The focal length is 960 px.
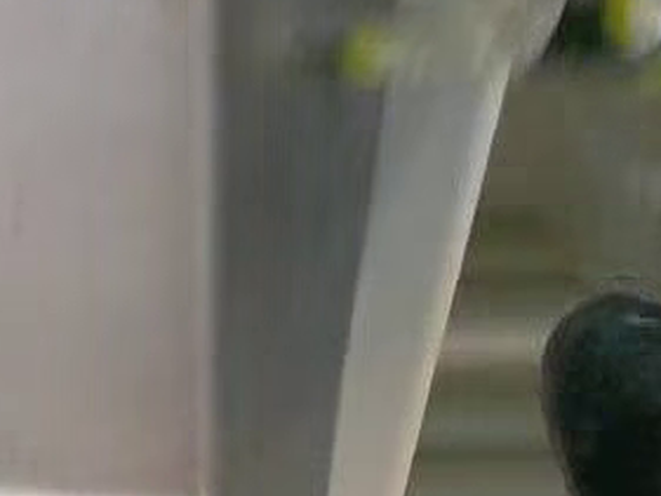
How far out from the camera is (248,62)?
0.087m

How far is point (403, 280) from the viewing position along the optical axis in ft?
0.347

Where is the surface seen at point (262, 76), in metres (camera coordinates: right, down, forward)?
(-0.006, -0.016, 0.088)

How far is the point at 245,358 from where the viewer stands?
112 millimetres

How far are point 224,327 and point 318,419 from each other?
2.0 cm

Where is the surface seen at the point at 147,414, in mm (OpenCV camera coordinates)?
(-154, 141, 777)

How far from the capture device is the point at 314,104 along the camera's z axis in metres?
0.090

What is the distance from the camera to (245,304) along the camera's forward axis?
10.6 cm

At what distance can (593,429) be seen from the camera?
0.305 feet

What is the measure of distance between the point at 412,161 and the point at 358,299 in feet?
0.062

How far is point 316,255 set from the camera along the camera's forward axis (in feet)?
0.336

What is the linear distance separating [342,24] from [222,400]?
5.2 centimetres

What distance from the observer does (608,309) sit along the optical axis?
3.91 inches

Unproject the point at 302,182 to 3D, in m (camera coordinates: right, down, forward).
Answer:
(-0.003, -0.006, 0.096)

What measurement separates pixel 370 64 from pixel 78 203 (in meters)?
0.585

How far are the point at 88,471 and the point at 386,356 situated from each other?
768 millimetres

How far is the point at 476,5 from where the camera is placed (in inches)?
3.38
